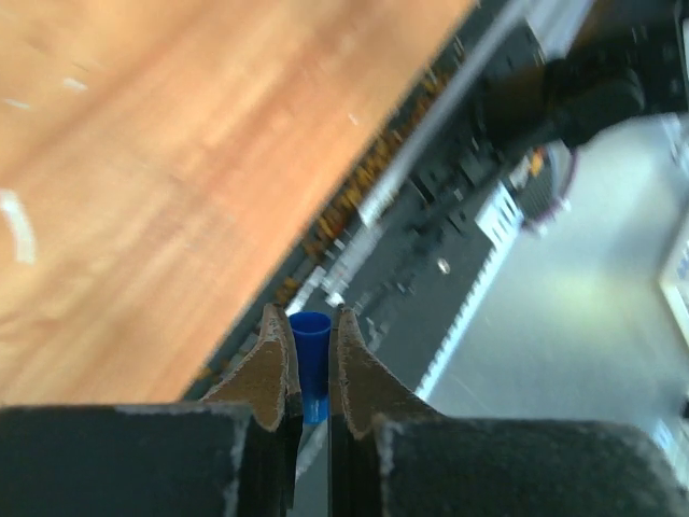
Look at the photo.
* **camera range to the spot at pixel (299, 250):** 28.6 centimetres
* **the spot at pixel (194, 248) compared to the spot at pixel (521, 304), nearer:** The spot at pixel (194, 248)
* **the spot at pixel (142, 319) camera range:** 22.9 centimetres
